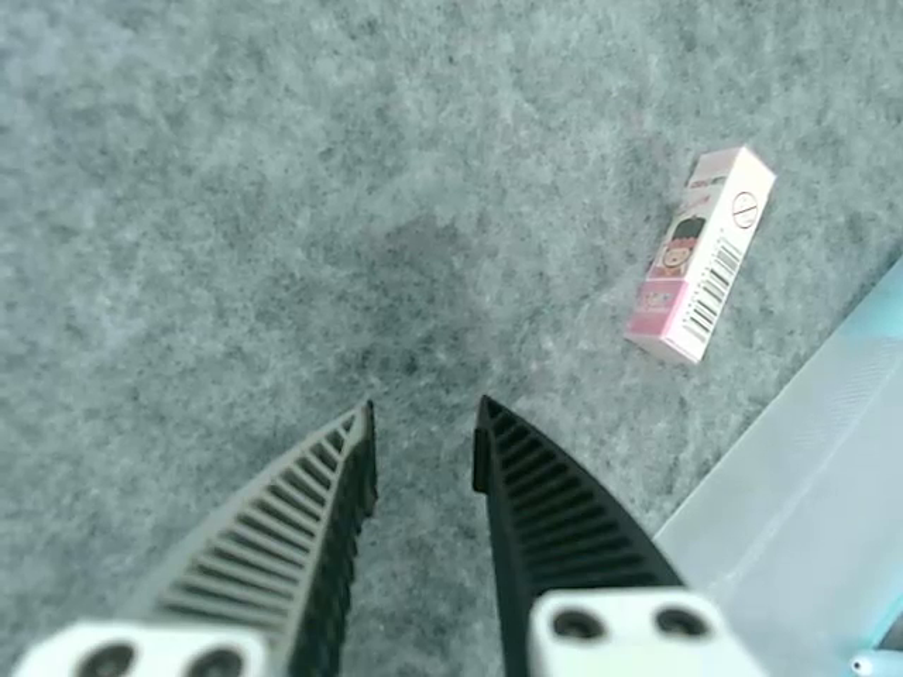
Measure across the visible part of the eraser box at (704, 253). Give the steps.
Physical span: about 2.6 cm
Edge pixels: (664, 236), (740, 268)
Apparent span = sqrt((740 - 664)^2 + (268 - 236)^2) = 82 px
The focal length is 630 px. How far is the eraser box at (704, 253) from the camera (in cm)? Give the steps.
Depth = focal length * physical span / apparent span = 630 * 2.6 / 82 = 20.0 cm
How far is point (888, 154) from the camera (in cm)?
27.1
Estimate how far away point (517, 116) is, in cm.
18.5
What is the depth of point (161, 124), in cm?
14.3
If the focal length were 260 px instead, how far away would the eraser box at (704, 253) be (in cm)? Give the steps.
Depth = focal length * physical span / apparent span = 260 * 2.6 / 82 = 8.2 cm
